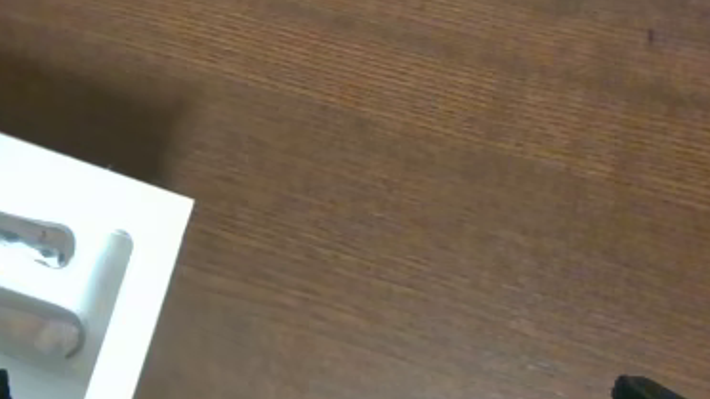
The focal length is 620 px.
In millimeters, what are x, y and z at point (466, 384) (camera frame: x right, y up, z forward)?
(49, -83, 287)

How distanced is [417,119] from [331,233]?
0.218 ft

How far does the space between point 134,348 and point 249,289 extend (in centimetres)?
6.3

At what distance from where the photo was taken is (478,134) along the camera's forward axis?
290mm

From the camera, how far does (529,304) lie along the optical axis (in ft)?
0.946

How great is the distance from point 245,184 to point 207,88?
0.162 ft

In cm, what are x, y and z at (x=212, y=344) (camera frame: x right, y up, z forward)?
(-6.7, -6.8, 28.7)

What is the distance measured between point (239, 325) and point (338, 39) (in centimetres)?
14.2

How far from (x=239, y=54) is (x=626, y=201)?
0.191m

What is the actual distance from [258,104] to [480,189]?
0.110 metres

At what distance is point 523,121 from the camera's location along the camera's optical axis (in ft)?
0.953

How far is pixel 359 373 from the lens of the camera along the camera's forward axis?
287 millimetres

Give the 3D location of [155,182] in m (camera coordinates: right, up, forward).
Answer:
(-0.096, 0.008, 0.289)

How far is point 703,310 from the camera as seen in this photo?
28.9cm

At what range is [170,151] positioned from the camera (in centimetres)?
28.9

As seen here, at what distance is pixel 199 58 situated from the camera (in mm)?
290

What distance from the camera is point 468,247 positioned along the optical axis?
0.948 feet

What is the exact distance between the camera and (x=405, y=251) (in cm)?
28.9
